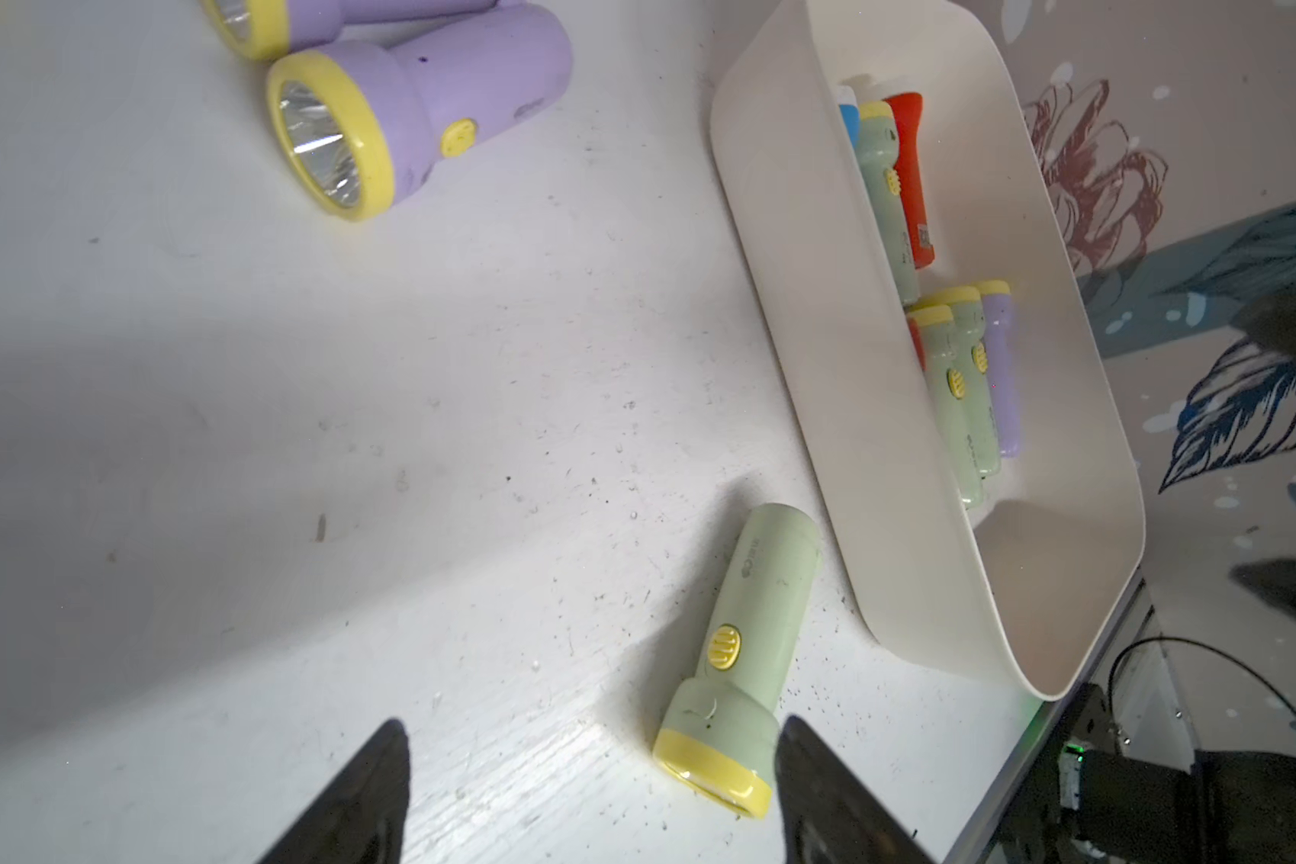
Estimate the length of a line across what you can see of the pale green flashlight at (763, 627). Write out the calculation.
Physical span ≈ 11.9 cm
Opposite edges: (706, 792), (803, 513)
Span in the image = √((803 − 706)² + (792 − 513)²) = 295 px
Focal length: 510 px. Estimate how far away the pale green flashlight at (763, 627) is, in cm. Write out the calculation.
Depth = focal length × physical span / span in the image = 510 × 11.9 / 295 = 20.6 cm
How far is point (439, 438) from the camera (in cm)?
19.4
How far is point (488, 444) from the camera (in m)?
0.203
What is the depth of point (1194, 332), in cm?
49.2
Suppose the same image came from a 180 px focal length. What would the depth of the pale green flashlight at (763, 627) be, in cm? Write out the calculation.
Depth = focal length × physical span / span in the image = 180 × 11.9 / 295 = 7.3 cm
